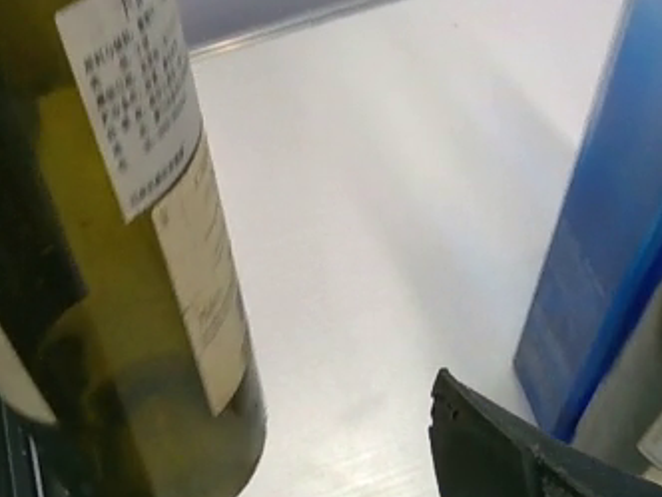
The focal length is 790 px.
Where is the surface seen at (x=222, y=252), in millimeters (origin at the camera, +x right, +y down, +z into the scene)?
(-26, 1, 188)

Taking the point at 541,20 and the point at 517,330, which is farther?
the point at 541,20

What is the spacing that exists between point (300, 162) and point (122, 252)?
0.41 metres

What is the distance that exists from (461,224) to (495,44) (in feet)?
0.58

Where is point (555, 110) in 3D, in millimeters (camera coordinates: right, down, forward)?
(157, -97, 584)

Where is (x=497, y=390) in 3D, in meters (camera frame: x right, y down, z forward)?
(0.094, 0.081, 0.456)

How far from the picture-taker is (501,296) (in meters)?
0.49

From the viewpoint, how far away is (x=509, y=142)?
1.861 ft

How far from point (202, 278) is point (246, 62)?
480 mm

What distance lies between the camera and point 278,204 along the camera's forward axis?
544 millimetres

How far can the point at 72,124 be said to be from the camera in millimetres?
134

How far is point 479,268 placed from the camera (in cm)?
50.5

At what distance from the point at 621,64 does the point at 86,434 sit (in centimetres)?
21.0

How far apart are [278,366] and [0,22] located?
367mm

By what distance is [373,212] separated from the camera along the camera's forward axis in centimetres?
53.6

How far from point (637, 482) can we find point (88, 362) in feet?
0.39

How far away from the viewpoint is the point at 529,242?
515mm

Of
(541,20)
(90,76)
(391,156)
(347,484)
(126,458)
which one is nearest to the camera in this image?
(90,76)

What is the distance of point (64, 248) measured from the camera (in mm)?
150

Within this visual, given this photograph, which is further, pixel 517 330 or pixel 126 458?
pixel 517 330

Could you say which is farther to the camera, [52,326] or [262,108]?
[262,108]

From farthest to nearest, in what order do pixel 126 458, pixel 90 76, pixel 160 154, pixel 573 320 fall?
pixel 573 320, pixel 126 458, pixel 160 154, pixel 90 76

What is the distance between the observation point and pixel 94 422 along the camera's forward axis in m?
0.19
